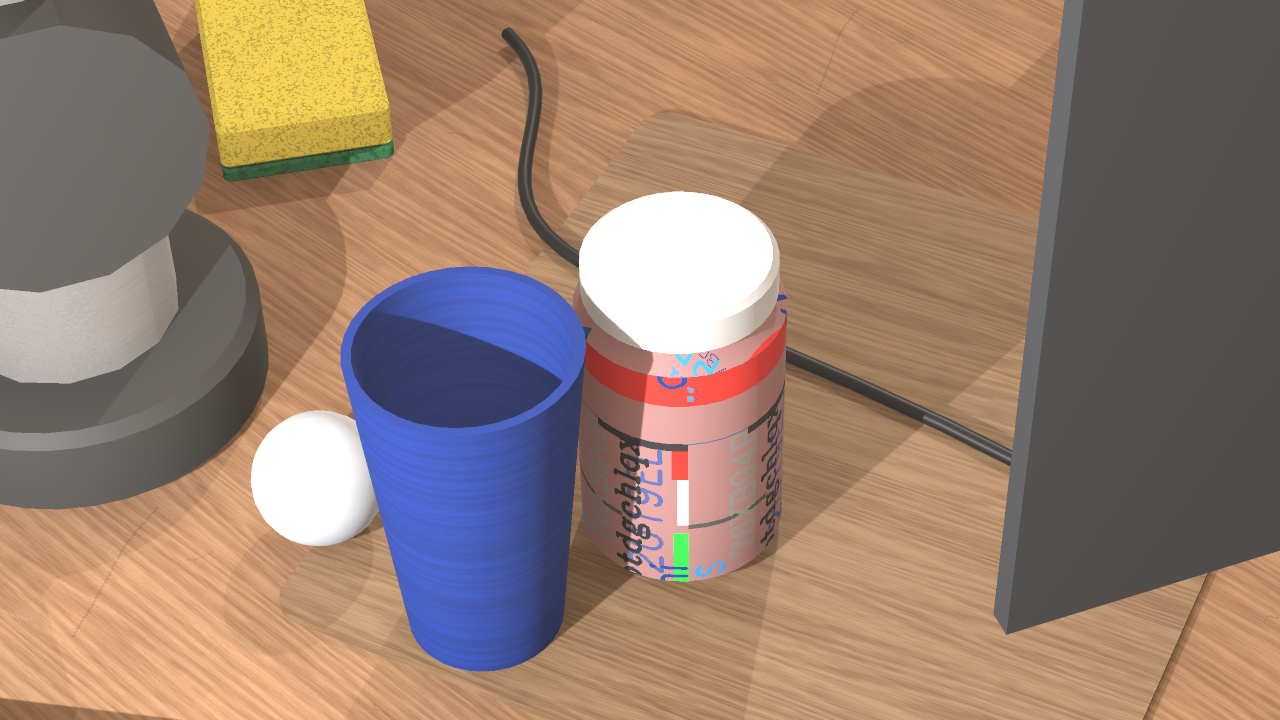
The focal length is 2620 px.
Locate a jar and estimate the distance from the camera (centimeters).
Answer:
(681,385), 75.6 centimeters

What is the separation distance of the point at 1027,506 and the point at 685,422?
125 mm

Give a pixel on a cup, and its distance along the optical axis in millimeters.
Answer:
(479, 483), 729 millimeters

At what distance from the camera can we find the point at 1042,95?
1.001 metres

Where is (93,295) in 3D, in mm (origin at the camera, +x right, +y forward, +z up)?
(-172, 826, 20)

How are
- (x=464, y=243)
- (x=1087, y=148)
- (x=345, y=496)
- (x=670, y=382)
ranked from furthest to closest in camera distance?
(x=464, y=243) → (x=345, y=496) → (x=670, y=382) → (x=1087, y=148)

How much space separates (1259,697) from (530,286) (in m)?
0.252

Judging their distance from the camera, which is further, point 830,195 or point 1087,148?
point 830,195

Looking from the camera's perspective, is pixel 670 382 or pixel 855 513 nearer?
pixel 670 382

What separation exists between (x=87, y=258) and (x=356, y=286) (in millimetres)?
150

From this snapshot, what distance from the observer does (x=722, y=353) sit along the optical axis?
75.5 cm

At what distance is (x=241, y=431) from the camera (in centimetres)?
87.8

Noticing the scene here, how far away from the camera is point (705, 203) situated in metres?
0.778

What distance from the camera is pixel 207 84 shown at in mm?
1015

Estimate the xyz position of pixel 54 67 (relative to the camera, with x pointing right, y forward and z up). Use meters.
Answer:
(-0.167, 0.746, 0.083)

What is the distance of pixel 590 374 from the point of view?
773 millimetres

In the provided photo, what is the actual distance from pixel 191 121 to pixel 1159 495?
11.89 inches

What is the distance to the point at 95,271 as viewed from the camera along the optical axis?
799 mm

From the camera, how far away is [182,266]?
88.6 cm
